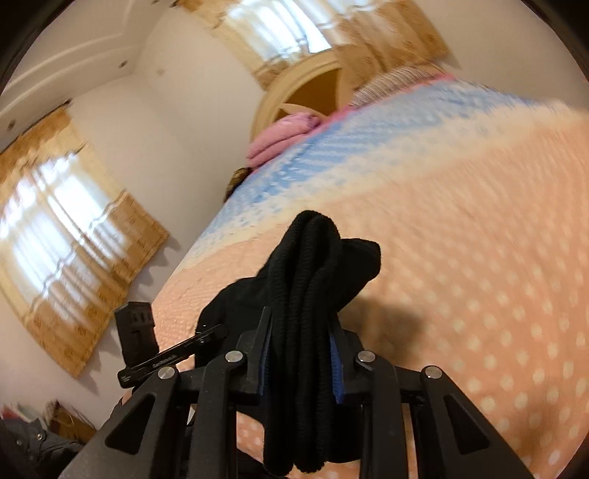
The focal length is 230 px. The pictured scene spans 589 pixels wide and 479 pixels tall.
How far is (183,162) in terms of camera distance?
2.058 metres

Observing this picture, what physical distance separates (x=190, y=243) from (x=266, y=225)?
65.40 inches

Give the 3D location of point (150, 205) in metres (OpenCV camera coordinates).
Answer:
(-1.335, -0.436, 1.710)

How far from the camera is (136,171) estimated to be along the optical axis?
5.308 feet

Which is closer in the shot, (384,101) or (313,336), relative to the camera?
(313,336)

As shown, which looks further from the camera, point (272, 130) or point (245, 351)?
point (272, 130)

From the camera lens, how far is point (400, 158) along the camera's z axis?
1.366 feet

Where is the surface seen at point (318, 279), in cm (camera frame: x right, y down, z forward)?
(1.0, 1.2, 10.7)

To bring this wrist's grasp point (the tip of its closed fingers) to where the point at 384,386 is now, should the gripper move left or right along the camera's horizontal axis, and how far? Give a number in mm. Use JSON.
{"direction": "right", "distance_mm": 26}

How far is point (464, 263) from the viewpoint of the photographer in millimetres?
164

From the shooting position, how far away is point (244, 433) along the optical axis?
194 mm

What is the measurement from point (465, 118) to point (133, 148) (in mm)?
2460

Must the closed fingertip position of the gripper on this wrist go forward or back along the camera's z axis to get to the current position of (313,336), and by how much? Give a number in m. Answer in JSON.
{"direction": "back", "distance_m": 0.038}

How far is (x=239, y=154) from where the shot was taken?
7.100ft

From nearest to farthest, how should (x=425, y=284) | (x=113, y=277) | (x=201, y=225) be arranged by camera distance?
(x=425, y=284)
(x=113, y=277)
(x=201, y=225)

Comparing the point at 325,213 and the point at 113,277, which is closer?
the point at 325,213

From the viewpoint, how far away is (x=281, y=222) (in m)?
0.550

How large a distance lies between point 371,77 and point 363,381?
186.6 cm

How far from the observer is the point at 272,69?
1426 mm

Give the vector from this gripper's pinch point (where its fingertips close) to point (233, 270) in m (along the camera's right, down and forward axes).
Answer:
(-0.154, 0.005, 0.401)

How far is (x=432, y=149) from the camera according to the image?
1.175ft

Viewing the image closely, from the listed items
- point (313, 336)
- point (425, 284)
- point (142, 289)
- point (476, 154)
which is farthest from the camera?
point (142, 289)

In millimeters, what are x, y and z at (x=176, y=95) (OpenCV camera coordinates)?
(-1317, -1718, 1748)

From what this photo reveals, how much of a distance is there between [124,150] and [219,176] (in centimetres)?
118.7

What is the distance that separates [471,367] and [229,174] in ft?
8.611

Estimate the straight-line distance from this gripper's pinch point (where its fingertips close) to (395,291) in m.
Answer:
0.115

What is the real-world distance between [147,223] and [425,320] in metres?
2.039
